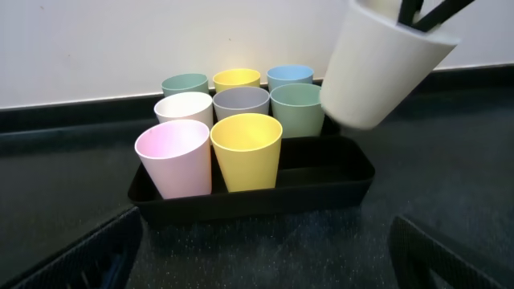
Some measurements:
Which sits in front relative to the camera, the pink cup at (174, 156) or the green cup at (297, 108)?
the pink cup
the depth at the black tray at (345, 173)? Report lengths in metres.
around 0.352 m
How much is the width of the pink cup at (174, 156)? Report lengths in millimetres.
around 69 mm
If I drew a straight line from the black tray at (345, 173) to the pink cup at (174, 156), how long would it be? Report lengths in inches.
around 8.9 in
